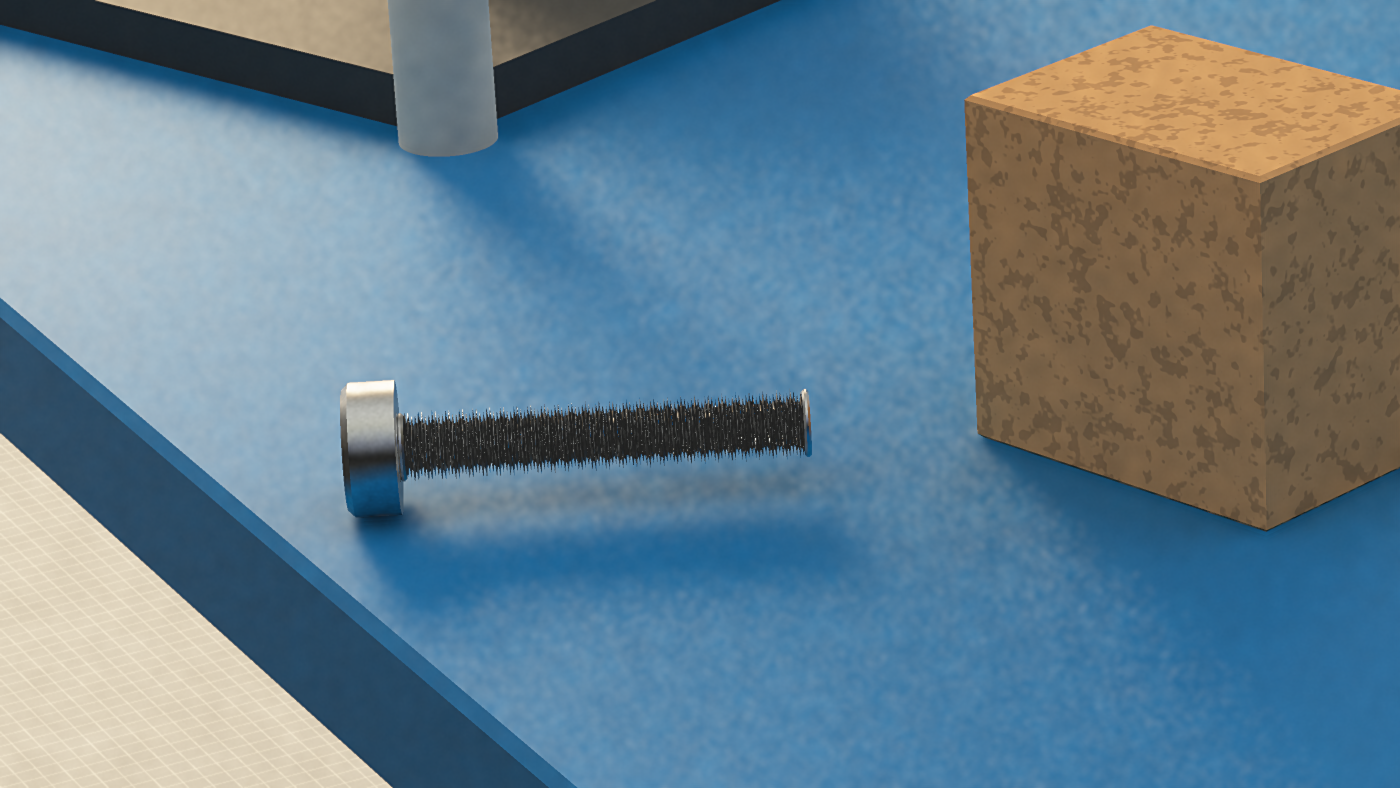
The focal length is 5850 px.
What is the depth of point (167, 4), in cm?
121.5
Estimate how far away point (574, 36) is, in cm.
118.4
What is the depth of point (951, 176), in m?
1.127
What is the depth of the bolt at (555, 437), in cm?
98.3
